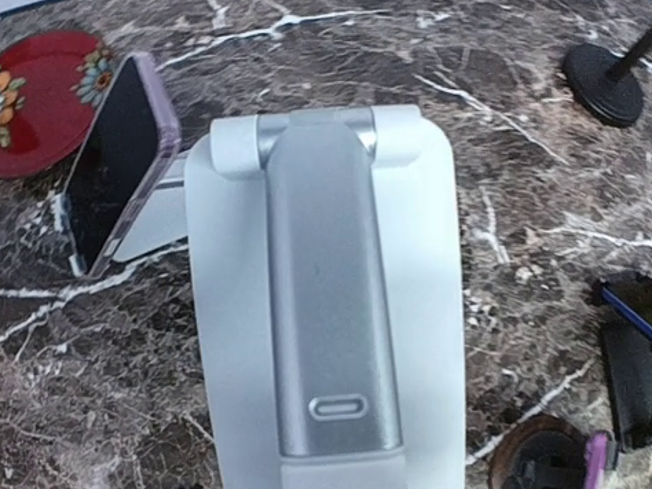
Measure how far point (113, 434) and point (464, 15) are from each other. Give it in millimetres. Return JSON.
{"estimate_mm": 511}
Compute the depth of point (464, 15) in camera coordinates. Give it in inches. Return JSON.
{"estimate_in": 18}
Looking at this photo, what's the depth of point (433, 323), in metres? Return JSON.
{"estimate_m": 0.11}
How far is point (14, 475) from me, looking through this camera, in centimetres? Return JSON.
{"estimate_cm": 26}
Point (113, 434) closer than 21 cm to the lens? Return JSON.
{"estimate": false}
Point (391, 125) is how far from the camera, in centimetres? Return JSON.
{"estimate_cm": 10}
